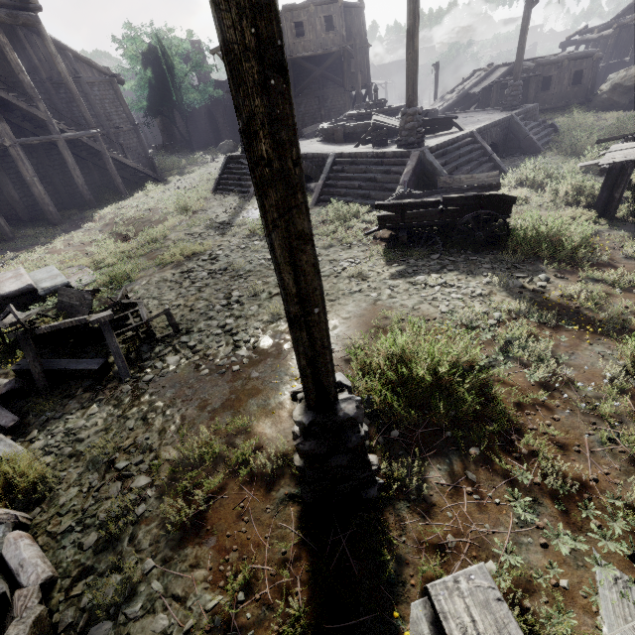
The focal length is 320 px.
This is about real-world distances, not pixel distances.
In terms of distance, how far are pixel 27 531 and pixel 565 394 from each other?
20.9 feet

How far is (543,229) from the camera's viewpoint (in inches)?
258

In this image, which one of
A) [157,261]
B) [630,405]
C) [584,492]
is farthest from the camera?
[157,261]

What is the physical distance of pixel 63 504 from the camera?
3.72 metres

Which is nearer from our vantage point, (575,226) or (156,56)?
(575,226)

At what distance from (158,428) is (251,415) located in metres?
1.34

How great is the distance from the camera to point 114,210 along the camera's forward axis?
17.1 meters

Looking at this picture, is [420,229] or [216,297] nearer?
[216,297]

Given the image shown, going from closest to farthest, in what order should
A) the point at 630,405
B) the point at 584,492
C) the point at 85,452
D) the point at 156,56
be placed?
the point at 584,492, the point at 630,405, the point at 85,452, the point at 156,56

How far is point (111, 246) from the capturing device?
13539 millimetres

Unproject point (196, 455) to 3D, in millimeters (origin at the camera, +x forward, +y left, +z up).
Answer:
(3969, 1507, -1730)

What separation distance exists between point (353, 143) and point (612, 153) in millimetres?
9786

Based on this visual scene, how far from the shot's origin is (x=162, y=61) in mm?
30672

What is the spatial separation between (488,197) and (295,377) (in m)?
5.92

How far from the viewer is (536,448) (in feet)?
11.1

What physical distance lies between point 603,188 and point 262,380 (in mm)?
9270

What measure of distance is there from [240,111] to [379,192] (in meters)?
10.4

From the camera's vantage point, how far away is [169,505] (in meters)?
3.53

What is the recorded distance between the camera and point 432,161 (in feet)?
33.7

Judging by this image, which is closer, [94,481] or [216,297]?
[94,481]

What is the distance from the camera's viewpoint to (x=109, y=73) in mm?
21469

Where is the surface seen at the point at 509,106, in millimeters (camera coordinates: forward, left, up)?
(16547, -10006, 10988)

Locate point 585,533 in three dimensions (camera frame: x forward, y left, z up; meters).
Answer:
(2.76, -2.33, -1.87)
